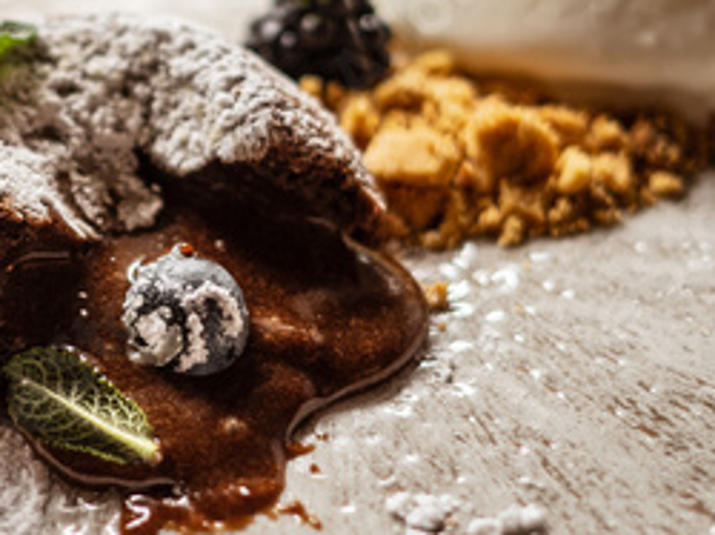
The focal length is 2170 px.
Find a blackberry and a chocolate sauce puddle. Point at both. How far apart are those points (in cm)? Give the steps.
Blackberry: at (324, 32), depth: about 33.9 cm
Chocolate sauce puddle: at (247, 401), depth: about 27.6 cm
Difference in the image plane: about 5.2 cm
Depth difference = 33.9 - 27.6 = 6.3 cm
Total distance = sqrt(difference in the image plane^2 + depth difference^2) = sqrt(5.2^2 + 6.3^2) = 8.2 cm
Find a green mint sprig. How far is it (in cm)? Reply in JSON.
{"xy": [75, 407], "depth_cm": 27.1}
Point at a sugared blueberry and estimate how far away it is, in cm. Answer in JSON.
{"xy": [184, 316], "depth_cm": 27.6}
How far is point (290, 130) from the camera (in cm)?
29.8
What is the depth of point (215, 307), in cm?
27.6
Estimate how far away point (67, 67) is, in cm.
30.8
